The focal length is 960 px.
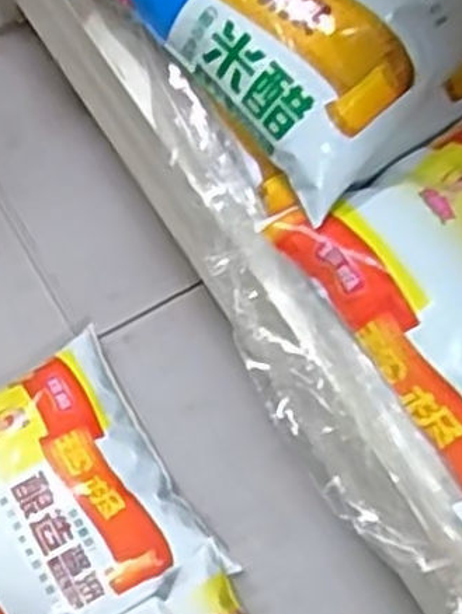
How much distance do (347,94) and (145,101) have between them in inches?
3.24

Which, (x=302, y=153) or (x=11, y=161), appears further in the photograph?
(x=11, y=161)

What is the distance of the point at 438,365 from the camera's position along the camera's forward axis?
29.9cm

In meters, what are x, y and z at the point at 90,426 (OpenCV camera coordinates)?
(-0.067, 0.057, 0.457)

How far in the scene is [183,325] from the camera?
0.510 metres

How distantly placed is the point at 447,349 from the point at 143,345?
0.773ft

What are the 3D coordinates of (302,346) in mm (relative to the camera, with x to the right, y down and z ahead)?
(23, 13, 316)

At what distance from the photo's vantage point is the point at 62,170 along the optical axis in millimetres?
531

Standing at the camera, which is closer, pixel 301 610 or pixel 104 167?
pixel 301 610

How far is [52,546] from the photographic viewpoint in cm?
43.8

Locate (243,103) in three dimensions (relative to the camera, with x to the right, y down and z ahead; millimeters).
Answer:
(4, -66, 307)

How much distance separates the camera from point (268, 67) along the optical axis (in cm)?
30.0

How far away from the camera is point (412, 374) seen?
304mm

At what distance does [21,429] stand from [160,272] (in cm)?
11.8

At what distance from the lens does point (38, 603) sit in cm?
43.5

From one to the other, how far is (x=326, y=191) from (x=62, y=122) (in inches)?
10.71

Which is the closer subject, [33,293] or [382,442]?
[382,442]

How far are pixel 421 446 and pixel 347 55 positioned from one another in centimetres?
12.3

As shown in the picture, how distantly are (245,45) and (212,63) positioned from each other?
0.014m

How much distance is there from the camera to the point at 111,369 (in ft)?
1.641

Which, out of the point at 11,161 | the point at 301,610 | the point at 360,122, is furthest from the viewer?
the point at 11,161

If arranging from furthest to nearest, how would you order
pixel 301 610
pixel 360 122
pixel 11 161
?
pixel 11 161
pixel 301 610
pixel 360 122

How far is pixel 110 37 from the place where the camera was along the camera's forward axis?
35.3 centimetres
